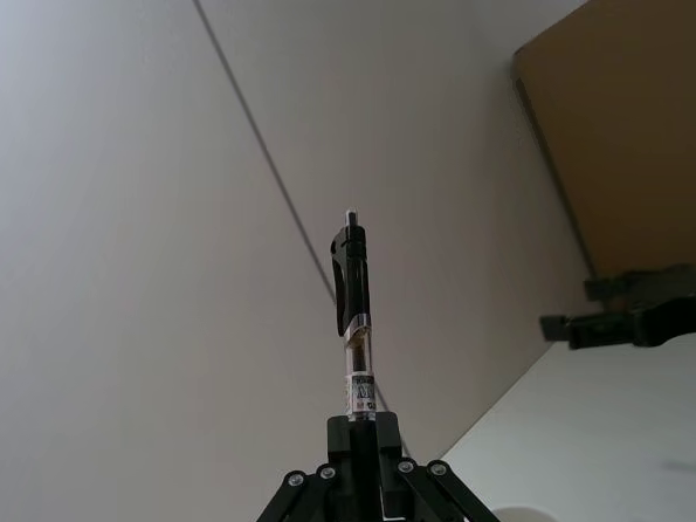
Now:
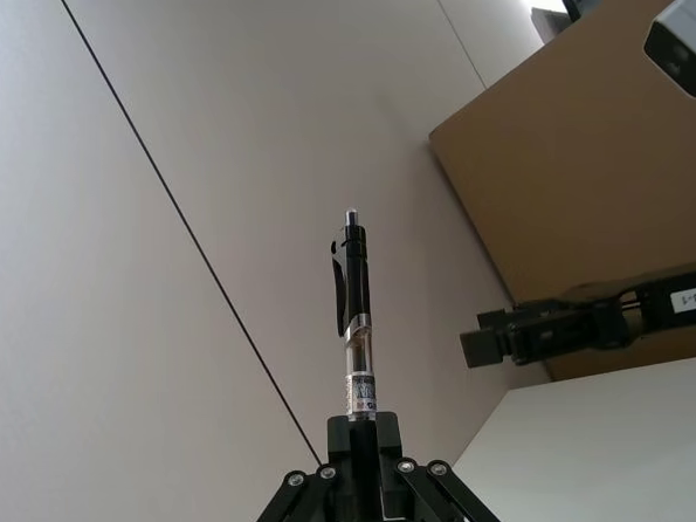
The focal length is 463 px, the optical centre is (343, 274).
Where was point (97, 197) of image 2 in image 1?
[174, 104]
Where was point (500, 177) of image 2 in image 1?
[587, 107]
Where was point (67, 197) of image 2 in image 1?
[146, 103]
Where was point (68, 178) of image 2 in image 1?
[147, 83]
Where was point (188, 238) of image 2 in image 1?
[259, 152]
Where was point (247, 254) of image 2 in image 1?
[315, 172]
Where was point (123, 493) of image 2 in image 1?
[195, 386]
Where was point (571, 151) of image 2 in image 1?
[677, 79]
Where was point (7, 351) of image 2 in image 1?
[95, 248]
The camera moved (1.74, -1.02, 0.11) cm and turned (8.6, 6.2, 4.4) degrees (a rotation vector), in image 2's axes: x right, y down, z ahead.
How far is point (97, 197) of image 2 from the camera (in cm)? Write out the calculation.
Match in image 1: (174, 104)
Lens distortion: small
Corrected for the turn = (174, 104) rotated by (-8.6, -6.2, -4.4) degrees = (113, 188)
Shift in x = 113 − 97 = 16 px
Pixels from centre = 113 − 343 = -230 px
Depth = (focal length × move right − pixels from centre × move ahead) / shift = (463 × 1.74 − (-230) × 0.11) / 16 = (805.62 − (-25.3)) / 16 = 830.92 / 16 = 51.9 cm
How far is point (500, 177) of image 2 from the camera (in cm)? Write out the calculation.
Match in image 1: (587, 107)
Lens distortion: small
Corrected for the turn = (587, 107) rotated by (-8.6, -6.2, -4.4) degrees = (508, 173)
Shift in x = 508 − 500 = 8 px, too small to triangulate
Estimated depth ≈ 84.2 cm
